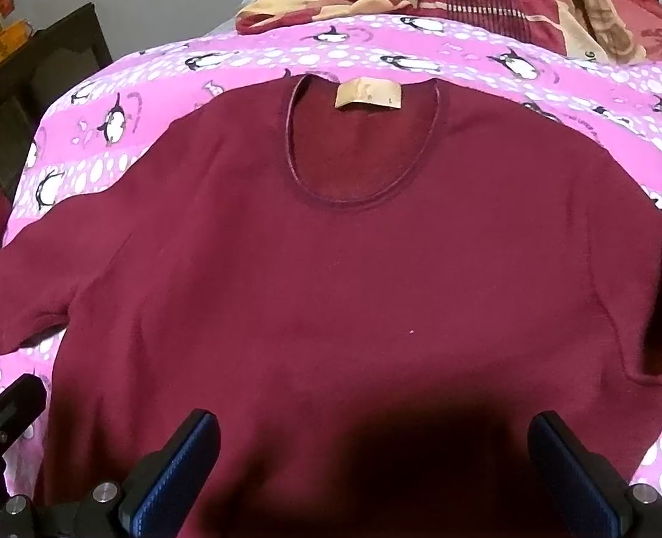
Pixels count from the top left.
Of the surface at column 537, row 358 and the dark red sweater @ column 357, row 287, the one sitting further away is the dark red sweater @ column 357, row 287.
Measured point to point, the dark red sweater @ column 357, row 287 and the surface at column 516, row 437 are 10.7 centimeters apart.
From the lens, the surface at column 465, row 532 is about 11.3 centimeters away.
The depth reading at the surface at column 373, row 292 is 18.8 centimeters.
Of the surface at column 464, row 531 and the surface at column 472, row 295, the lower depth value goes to the surface at column 464, row 531.
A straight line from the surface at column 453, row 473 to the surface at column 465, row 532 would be 2.7 centimeters long.
